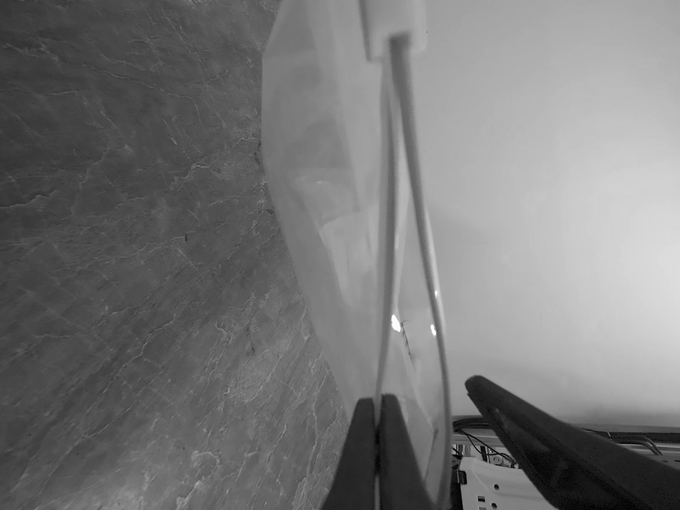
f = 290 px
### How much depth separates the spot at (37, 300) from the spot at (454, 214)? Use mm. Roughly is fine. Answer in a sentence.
With the spot at (37, 300) set to zero depth, the spot at (454, 214) sits at 401 millimeters.

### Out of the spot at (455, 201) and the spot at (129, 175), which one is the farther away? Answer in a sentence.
Between the spot at (455, 201) and the spot at (129, 175), the one lying at greater depth is the spot at (455, 201).

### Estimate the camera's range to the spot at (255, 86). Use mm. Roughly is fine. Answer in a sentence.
The z-distance from the camera to the spot at (255, 86) is 352 millimeters.

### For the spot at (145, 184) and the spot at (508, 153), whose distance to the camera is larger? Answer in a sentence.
Ranking the spot at (145, 184) and the spot at (508, 153) by depth, the farther comes out as the spot at (508, 153).

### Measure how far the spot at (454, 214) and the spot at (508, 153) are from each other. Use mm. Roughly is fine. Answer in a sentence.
From the spot at (454, 214) to the spot at (508, 153) it is 143 millimeters.

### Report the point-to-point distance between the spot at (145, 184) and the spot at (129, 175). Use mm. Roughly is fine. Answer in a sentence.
Taking depth into account, the spot at (145, 184) and the spot at (129, 175) are 11 millimeters apart.

